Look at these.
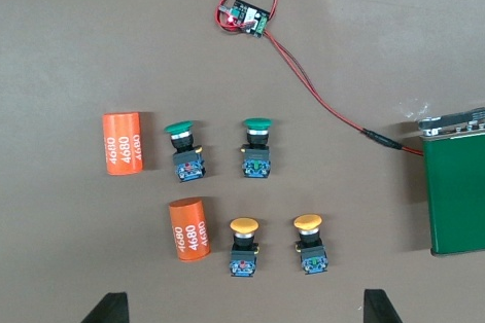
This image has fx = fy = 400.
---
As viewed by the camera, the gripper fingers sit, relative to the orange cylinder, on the right.
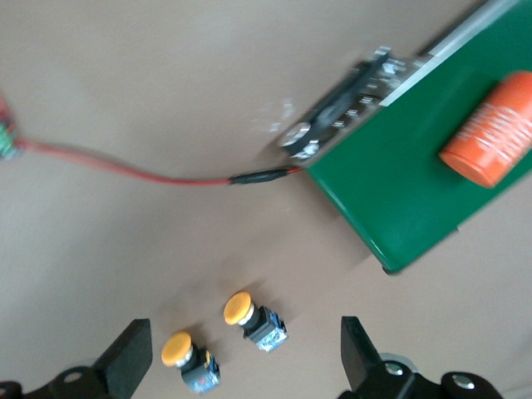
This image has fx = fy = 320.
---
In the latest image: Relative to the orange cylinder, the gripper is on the left.
